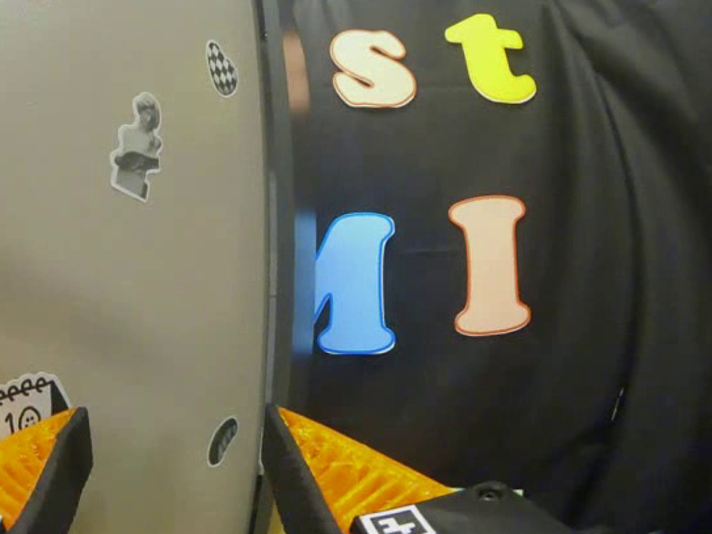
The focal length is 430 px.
spatial distance the surface at column 202, row 112 to the surface at column 492, row 114: 765 mm
closest between the surface at column 466, row 336 and the surface at column 47, row 13: the surface at column 47, row 13
lens-to-surface at column 492, row 114 distance: 827 mm
the surface at column 112, row 347 z-depth: 158 mm
camera-to-surface at column 332, row 171 distance: 826 mm
the surface at column 202, row 112 camera distance: 226 mm
